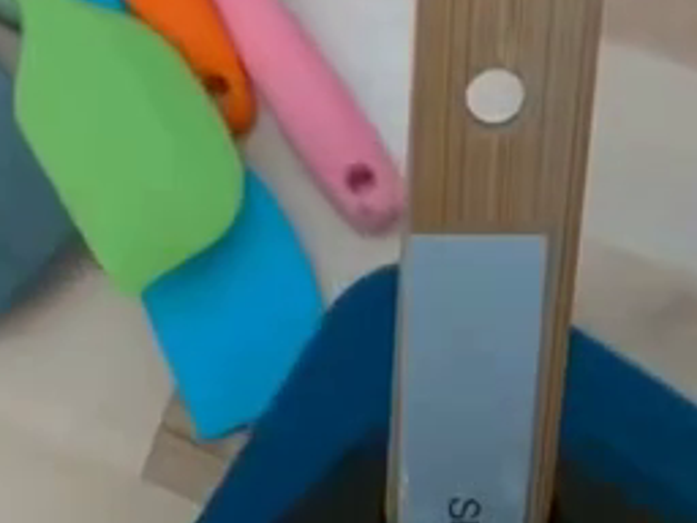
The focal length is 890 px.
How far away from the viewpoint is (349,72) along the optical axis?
21.0cm

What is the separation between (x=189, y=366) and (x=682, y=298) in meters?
0.11

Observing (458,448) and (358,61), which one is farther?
(358,61)

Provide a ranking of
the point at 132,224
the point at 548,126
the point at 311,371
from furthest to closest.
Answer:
the point at 132,224
the point at 311,371
the point at 548,126

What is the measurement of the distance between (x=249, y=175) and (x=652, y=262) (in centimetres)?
9.2

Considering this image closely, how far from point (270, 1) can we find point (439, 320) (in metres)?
0.15

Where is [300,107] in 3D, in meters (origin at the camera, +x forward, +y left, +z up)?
(0.204, 0.011, 0.035)

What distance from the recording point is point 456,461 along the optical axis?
79 millimetres

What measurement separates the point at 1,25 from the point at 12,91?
0.082 ft

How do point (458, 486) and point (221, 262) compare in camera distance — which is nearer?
point (458, 486)

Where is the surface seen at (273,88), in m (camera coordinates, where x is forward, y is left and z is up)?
(0.206, 0.017, 0.039)

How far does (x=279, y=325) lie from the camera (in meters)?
0.20

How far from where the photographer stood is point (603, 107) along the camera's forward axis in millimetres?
201

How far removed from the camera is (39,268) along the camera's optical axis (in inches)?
8.23

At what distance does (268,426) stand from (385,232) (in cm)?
7.8

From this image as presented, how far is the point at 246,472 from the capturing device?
135mm

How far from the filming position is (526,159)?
0.241 ft

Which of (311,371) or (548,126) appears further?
(311,371)

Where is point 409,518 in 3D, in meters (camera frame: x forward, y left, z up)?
(0.081, -0.006, -0.024)

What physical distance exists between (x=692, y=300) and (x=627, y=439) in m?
0.08

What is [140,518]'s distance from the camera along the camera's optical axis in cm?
20.4

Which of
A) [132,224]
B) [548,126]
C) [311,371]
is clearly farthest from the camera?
[132,224]

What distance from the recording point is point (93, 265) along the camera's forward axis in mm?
213
